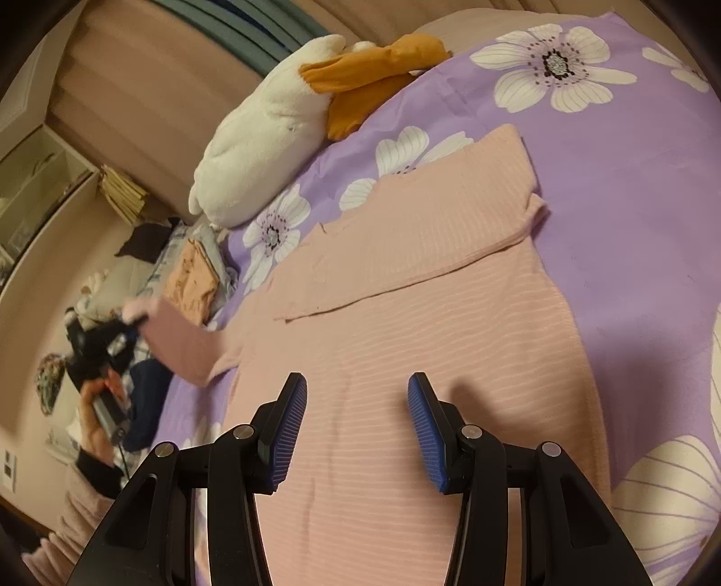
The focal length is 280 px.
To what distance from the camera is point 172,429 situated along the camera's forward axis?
0.492 meters

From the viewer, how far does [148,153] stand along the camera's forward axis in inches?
41.70

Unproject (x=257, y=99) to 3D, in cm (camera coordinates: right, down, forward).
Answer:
(-18.3, -37.7, 36.9)

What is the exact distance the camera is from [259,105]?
37.0 cm

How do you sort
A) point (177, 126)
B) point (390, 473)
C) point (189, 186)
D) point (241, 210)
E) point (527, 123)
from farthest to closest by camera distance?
point (189, 186) → point (177, 126) → point (241, 210) → point (527, 123) → point (390, 473)

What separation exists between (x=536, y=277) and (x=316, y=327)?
209 millimetres

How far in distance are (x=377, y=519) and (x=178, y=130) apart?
65.80 inches

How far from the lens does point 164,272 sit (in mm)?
1049

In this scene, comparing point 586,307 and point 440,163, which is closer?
point 586,307

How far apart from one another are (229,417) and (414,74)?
2.103 ft

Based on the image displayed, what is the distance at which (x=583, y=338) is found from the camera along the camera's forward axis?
0.111 meters

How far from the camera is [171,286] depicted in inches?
25.39

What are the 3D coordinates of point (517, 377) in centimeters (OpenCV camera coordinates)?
(8.2, 3.5, 12.5)

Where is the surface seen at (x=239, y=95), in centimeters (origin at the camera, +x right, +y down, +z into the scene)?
(-55.6, -98.7, 90.6)

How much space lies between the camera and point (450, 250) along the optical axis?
0.201 m

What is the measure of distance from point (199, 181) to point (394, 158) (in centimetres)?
43.0

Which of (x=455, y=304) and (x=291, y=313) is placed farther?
(x=291, y=313)

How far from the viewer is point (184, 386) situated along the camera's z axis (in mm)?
554

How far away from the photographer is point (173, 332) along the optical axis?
0.372 meters

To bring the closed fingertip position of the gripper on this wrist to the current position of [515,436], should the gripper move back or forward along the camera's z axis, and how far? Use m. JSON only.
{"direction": "back", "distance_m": 0.019}

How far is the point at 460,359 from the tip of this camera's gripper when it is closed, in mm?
64

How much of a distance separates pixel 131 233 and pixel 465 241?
1939mm

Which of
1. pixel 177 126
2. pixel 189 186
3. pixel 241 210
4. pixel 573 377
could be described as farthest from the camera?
pixel 189 186

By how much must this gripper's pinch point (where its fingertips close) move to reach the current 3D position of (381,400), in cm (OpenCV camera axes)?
(1.4, 2.5, 5.1)

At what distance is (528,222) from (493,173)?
78 millimetres

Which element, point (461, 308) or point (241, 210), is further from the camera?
point (241, 210)

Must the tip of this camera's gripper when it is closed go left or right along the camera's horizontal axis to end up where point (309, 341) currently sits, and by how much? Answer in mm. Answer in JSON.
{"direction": "left", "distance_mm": 52}
